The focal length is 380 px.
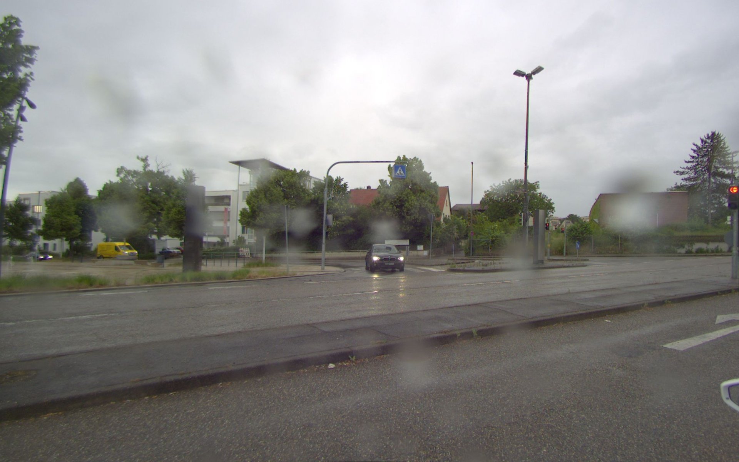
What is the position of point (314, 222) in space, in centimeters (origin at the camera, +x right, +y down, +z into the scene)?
(-736, -134, 4811)

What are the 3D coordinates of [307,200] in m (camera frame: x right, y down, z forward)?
(-8.21, -4.06, 47.99)

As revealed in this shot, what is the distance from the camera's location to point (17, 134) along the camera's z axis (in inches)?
439

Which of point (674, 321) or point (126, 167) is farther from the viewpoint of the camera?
point (126, 167)

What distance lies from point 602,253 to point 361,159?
76.1 feet

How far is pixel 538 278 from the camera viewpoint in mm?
13465

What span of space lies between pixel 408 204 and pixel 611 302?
111ft

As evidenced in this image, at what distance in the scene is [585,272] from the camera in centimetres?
1550

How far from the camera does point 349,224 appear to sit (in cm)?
4816

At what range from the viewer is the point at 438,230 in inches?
1853

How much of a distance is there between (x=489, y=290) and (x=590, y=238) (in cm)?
3519

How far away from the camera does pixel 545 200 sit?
78549mm

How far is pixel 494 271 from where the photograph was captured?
15991mm

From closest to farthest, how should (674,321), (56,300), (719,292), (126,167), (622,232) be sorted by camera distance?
1. (674,321)
2. (56,300)
3. (719,292)
4. (622,232)
5. (126,167)

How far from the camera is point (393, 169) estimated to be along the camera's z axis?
2352 centimetres

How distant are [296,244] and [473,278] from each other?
39.4m

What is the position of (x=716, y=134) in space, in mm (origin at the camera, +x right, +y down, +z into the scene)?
(57691, -16021, 63600)

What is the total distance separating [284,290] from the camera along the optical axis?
992 cm

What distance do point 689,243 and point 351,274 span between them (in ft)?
132

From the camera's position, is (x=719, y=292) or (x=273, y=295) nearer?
(x=273, y=295)

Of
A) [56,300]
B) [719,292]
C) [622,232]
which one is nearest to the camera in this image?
[56,300]

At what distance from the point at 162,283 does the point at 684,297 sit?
561 inches

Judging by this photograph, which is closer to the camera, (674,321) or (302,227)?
(674,321)
